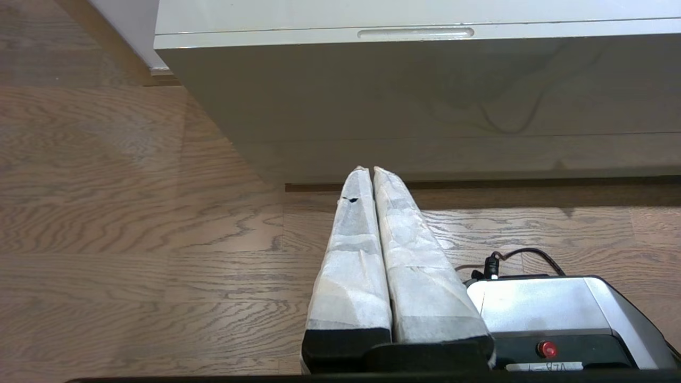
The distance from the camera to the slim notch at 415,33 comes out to 369 millimetres.
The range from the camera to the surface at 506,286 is 638 millimetres.
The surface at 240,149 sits 649 millimetres from the camera.
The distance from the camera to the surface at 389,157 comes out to 694 millimetres.
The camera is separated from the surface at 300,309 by 879 millimetres.
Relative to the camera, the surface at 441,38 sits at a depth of 364 millimetres.
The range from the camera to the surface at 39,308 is 914 millimetres.
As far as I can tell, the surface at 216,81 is 431 millimetres from the camera.
